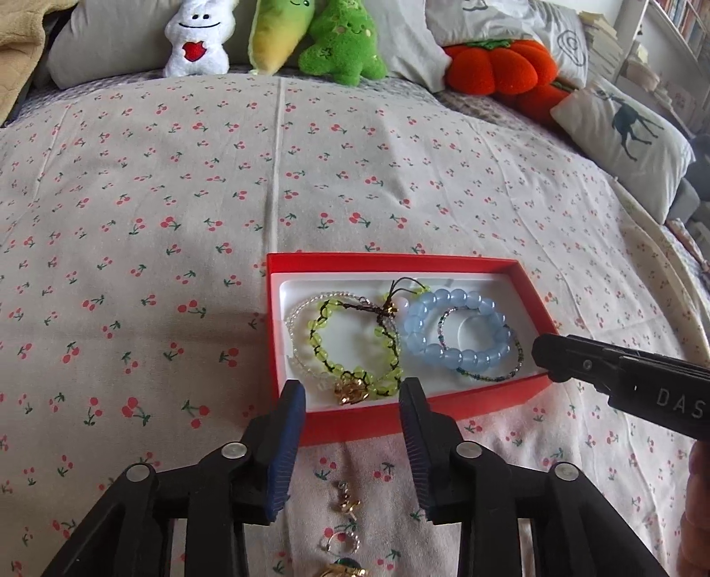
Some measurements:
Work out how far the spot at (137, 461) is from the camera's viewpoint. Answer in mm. 130 millimeters
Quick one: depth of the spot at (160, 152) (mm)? 277 millimeters
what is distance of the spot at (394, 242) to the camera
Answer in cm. 27.2 centimeters
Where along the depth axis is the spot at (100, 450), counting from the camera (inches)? 4.9 inches
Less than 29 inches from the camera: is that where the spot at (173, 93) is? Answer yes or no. yes
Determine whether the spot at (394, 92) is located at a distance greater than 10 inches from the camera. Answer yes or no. yes
